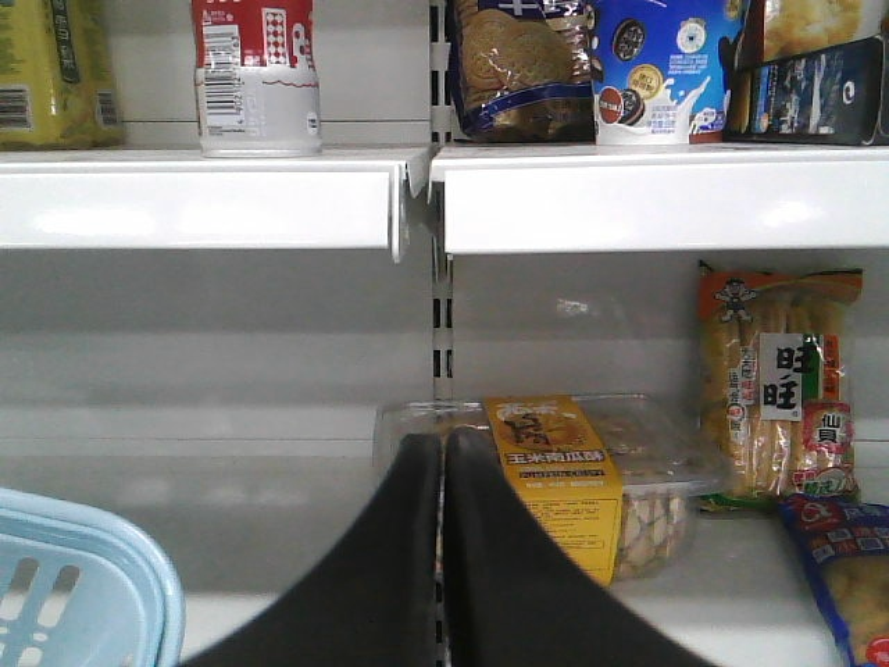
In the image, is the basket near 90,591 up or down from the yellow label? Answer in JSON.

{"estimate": "down"}

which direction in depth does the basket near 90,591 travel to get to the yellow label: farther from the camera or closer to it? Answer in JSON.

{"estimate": "farther"}

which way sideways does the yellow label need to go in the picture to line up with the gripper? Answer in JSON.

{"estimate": "left"}

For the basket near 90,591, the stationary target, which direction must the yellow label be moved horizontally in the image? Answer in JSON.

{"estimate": "left"}

